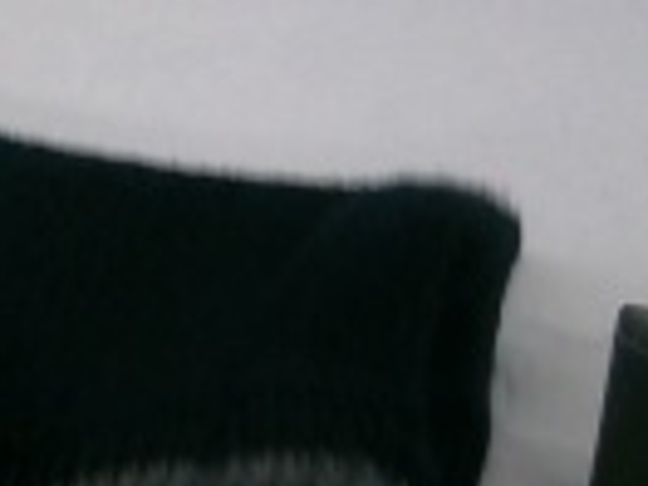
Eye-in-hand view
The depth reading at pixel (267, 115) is 17.0 cm.
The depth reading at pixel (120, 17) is 17.8 cm.
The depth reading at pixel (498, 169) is 16.7 cm.
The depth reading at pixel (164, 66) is 17.3 cm.
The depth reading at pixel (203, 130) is 16.8 cm.
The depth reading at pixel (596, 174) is 16.7 cm.
